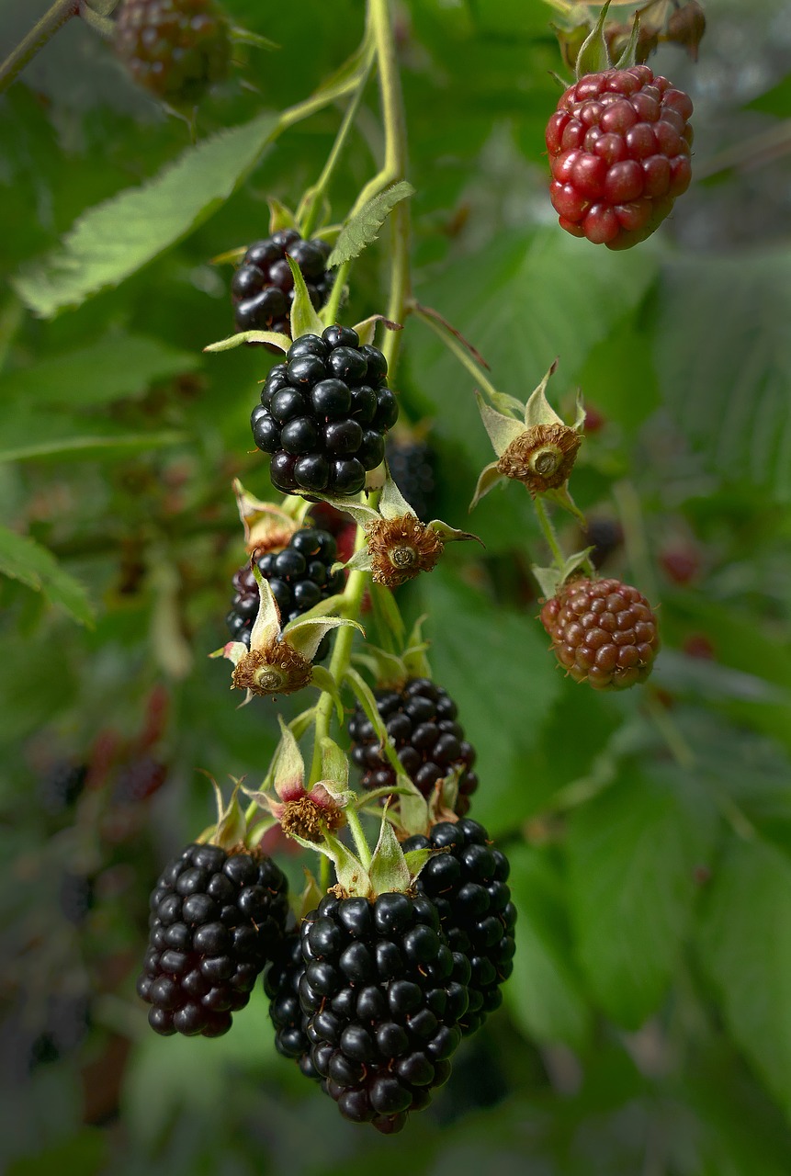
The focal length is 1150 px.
(1) Between the ripe black blackberry seen at (381, 1003) and the brown calyx seen at (541, 457), what's the distance, in cm?
Solution: 6.2 cm.
(2) Tell me the distance from the viewpoint to the spot at pixel (422, 360). [cm]
Solution: 20.4 cm.
(3) Can you tell if the green stem seen at (335, 150) is closer to the camera than the red berry in background seen at (618, 154)? (yes/no)
Solution: No.
(4) For this image, determine the depth of the brown calyx seen at (541, 457). [cm]
Solution: 13.1 cm.
(5) How far from the green stem seen at (335, 150) is the red berry in background seen at (618, 154), in cm?
Solution: 4.4 cm.
(6) I'm trying to figure out if the spot at pixel (435, 376) or the ripe black blackberry seen at (381, 1003) is closer to the camera. Which?
Solution: The ripe black blackberry seen at (381, 1003).
(7) What's the depth to the spot at pixel (474, 638), in cm?
Solution: 21.5 cm.
(8) Estimate the distance that separates the spot at pixel (474, 638) and the spot at pixel (422, 360). [cm]
Solution: 5.2 cm.
